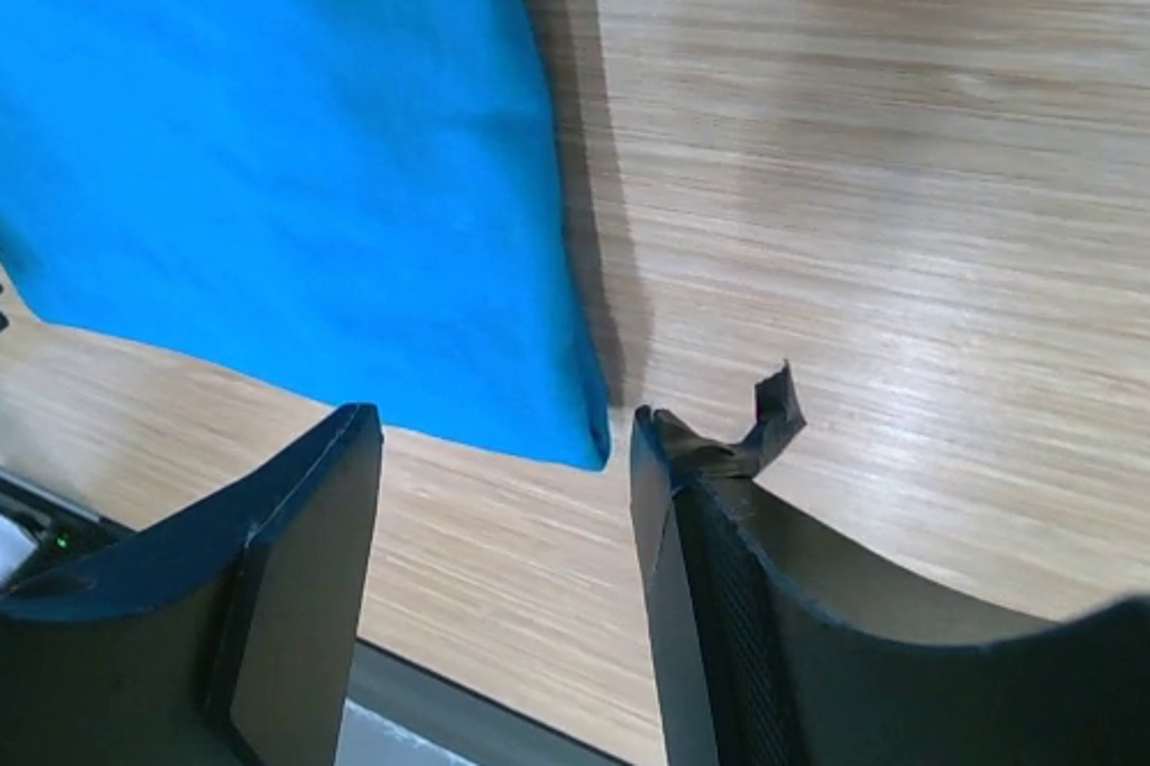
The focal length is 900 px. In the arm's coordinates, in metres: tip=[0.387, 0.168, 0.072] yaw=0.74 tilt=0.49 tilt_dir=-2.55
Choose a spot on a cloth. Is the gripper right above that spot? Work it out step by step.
Cloth: at (189, 10)
Going straight down, the gripper lands at: (631, 227)
Offset right in the image: about -0.086 m
Offset up in the image: about 0.036 m
Image right, in the arm's axes = (cos(yaw), sin(yaw)) = (cos(0.74), sin(0.74)) = (0.738, 0.674)
Image up, in the arm's axes = (-sin(yaw), cos(yaw)) = (-0.674, 0.738)
Move = offset right * image right + offset up * image up = -0.086 * (0.738, 0.674) + 0.036 * (-0.674, 0.738) = (-0.088, -0.031) m
Target = tip + move = (0.387, 0.168) + (-0.088, -0.031) = (0.299, 0.137) m
Distance to move = sqrt((-0.088)^2 + (-0.031)^2) = 0.093 m
Lined up (within 0.02 m)? 0.093 >= 0.02, so no
